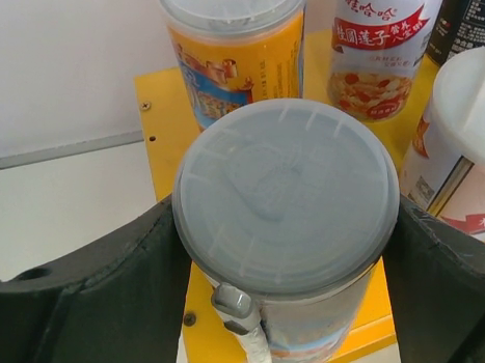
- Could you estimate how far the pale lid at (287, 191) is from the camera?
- It's about 11.3 centimeters away.
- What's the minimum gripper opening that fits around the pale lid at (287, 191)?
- Close to 6.3 centimeters.
